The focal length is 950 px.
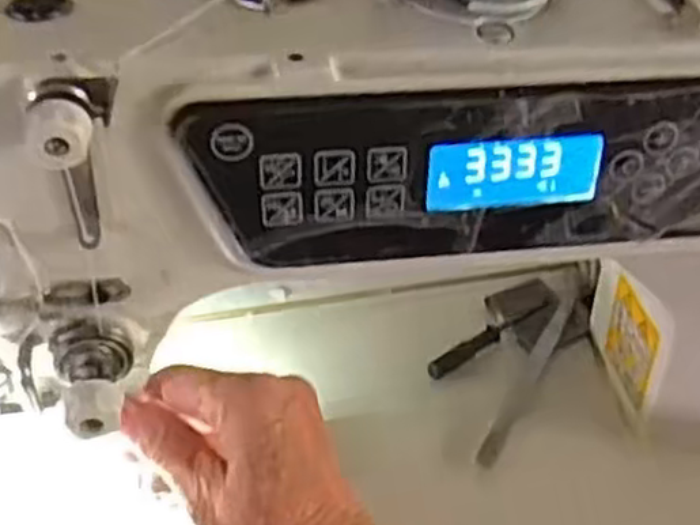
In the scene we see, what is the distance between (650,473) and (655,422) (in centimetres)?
2.3

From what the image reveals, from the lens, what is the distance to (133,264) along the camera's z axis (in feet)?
1.001

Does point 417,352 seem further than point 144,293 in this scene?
Yes

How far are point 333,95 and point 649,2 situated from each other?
0.374ft

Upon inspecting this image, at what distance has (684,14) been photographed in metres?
0.297

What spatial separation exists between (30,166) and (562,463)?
10.60 inches

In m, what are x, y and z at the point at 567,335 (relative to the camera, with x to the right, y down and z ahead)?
(0.111, 0.037, 0.479)

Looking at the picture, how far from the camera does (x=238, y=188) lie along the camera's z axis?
0.283 meters

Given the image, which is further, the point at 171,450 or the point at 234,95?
the point at 171,450

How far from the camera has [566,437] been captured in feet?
1.435

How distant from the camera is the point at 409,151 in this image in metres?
0.285

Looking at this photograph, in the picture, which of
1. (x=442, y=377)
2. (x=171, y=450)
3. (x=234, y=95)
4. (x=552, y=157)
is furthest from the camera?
(x=442, y=377)

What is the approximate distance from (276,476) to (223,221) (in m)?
0.104

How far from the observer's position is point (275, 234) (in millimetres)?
297

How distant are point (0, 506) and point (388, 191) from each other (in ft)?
0.688

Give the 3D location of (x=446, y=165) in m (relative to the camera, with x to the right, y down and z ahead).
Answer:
(0.031, -0.031, 0.297)

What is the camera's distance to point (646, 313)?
1.345 feet

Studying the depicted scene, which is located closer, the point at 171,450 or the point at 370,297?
the point at 171,450

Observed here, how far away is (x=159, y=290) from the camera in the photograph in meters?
0.313

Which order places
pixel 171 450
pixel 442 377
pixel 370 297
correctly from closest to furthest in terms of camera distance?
pixel 171 450
pixel 442 377
pixel 370 297

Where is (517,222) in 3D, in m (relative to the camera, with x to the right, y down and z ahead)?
(0.056, -0.013, 0.311)

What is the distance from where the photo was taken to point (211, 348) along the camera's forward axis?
0.472 meters

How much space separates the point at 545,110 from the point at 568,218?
4.5 centimetres
